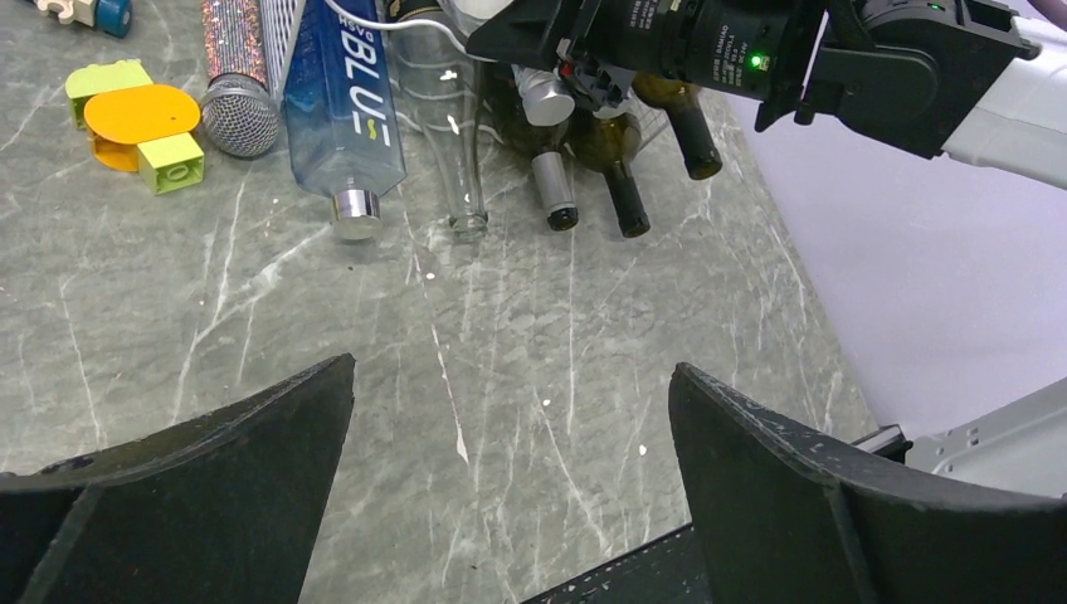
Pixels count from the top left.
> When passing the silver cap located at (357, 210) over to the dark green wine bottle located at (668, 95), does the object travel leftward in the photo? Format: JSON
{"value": "no"}
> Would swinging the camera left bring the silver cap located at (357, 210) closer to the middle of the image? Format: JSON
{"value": "yes"}
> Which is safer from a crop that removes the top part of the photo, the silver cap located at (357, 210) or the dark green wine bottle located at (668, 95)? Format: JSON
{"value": "the silver cap"}
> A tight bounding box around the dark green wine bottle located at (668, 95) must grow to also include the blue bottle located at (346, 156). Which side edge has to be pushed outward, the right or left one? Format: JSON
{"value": "left"}
